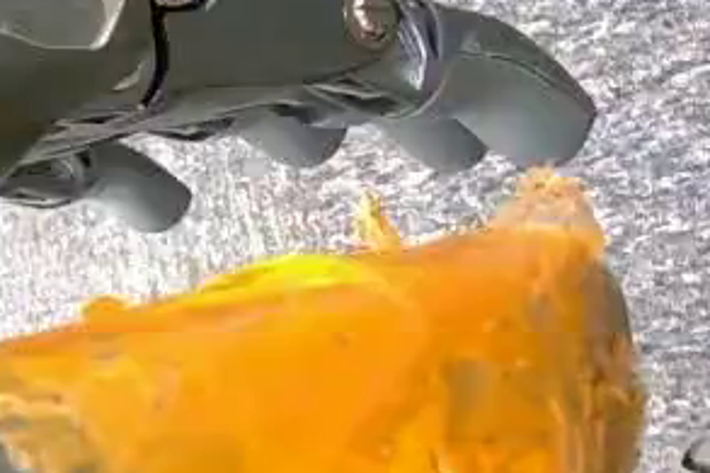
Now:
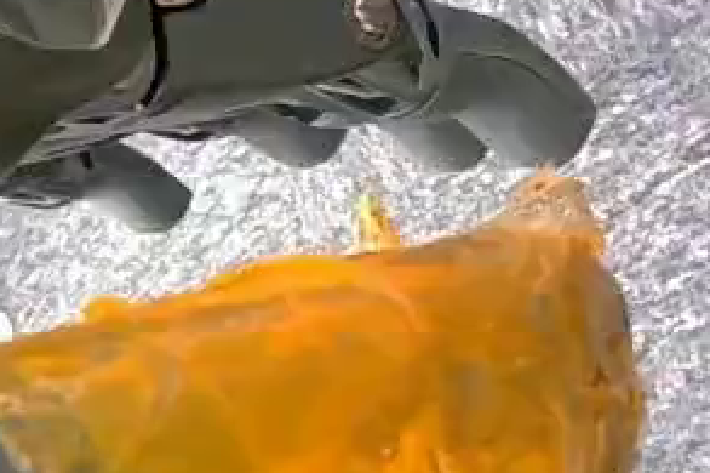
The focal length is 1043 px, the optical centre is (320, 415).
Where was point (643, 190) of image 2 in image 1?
[658, 76]
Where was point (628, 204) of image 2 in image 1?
[639, 88]
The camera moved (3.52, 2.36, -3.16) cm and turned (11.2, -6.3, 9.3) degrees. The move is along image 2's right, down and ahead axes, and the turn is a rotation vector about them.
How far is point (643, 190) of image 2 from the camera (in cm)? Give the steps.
In image 1: (658, 76)
Lens distortion: small
Corrected for the turn = (658, 76) rotated by (-11.2, 6.3, -9.3) degrees = (726, 223)
Shift in x = 726 − 643 = 83 px
Pixels from centre = 726 − 320 = 406 px
Depth = (focal length × move right − pixels from centre × move ahead) ÷ shift = (1043 × 3.52 − 406 × (-3.16)) ÷ 83 = (3671.36 − (-1282.96)) ÷ 83 = 4954.32 ÷ 83 = 59.7 cm
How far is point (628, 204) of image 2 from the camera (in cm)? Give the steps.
In image 1: (639, 88)
Lens distortion: small
Corrected for the turn = (639, 88) rotated by (-11.2, 6.3, -9.3) degrees = (710, 238)
Shift in x = 710 − 628 = 82 px
Pixels from centre = 710 − 320 = 390 px
Depth = (focal length × move right − pixels from centre × move ahead) ÷ shift = (1043 × 3.52 − 390 × (-3.16)) ÷ 82 = (3671.36 − (-1232.4)) ÷ 82 = 4903.76 ÷ 82 = 59.8 cm
